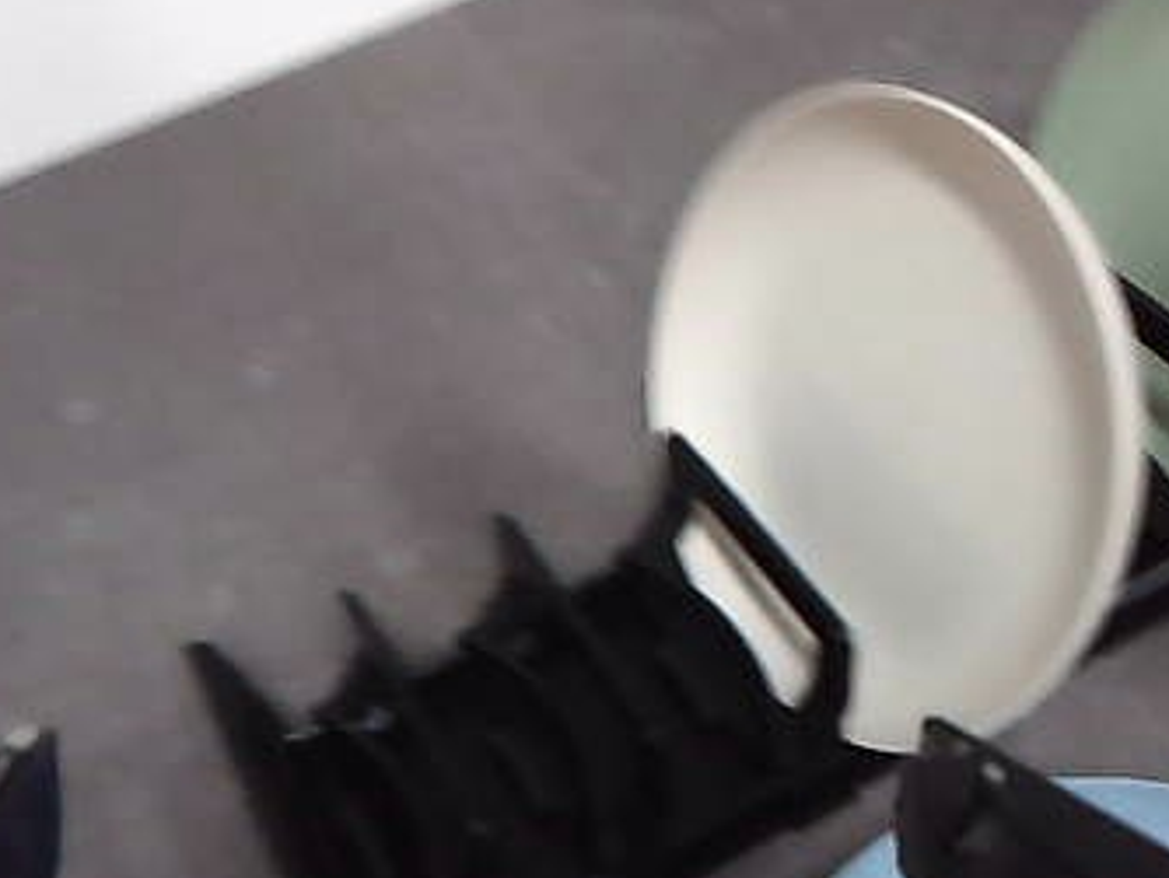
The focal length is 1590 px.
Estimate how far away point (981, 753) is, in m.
0.123
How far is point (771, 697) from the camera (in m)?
0.506
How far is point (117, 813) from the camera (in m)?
0.554
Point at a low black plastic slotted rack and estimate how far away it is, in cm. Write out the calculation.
Position in the image: (470, 813)
Edges: (279, 859), (837, 615)
Apparent size = sqrt((837 - 279)^2 + (859 - 615)^2) = 609 px
Actual size: about 18.8 cm
Depth = focal length * actual size / apparent size = 1590 * 18.8 / 609 = 49.1 cm
